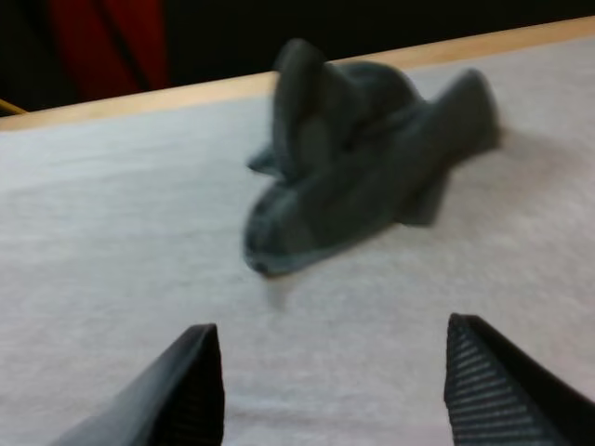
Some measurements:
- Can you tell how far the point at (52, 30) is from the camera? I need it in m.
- roughly 1.340 m
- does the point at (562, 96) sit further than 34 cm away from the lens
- yep
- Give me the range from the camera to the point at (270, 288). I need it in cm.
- roughly 49.7 cm
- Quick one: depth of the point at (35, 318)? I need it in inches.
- roughly 22.5 in
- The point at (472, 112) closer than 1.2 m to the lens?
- yep
